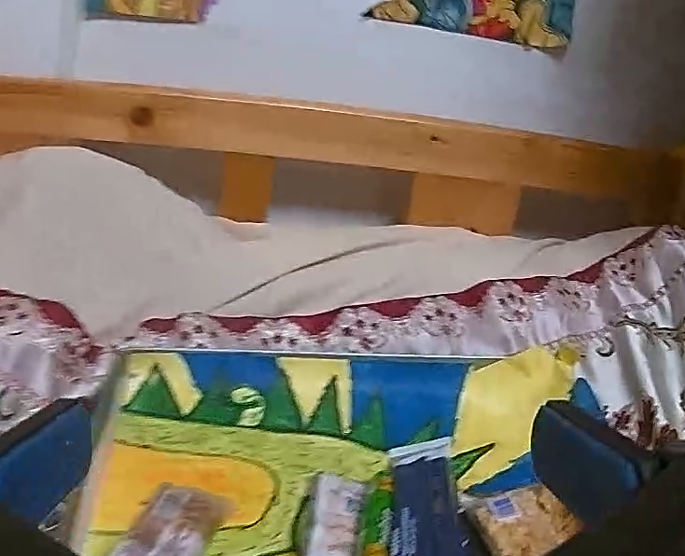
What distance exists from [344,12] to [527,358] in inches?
15.38

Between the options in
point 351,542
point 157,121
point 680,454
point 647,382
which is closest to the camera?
point 680,454

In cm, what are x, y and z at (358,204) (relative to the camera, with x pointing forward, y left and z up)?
(69.8, -1.7, 7.4)

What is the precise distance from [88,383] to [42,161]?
0.225 m

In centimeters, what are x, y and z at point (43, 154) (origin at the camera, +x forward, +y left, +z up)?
(59.1, 27.6, 11.2)

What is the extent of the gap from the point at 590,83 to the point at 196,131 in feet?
1.459

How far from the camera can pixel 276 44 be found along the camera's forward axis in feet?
2.230

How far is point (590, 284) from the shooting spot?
2.097 ft

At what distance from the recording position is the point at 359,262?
0.634 meters

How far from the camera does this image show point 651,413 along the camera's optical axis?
48.9 centimetres

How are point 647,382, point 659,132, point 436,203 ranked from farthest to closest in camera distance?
1. point 659,132
2. point 436,203
3. point 647,382

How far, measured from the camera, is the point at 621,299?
609mm

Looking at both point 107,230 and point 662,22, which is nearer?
point 107,230

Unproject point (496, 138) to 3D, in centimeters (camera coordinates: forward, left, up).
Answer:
(68.5, -15.7, 14.1)

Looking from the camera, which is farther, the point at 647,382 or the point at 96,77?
the point at 96,77

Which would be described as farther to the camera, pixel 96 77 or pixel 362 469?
pixel 96 77

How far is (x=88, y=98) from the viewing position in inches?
24.16

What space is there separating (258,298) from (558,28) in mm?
445

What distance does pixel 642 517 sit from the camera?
0.254ft

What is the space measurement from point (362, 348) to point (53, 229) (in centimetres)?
28.3

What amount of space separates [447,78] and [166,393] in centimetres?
44.2

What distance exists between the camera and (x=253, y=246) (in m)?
0.630

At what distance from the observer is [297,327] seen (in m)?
0.579
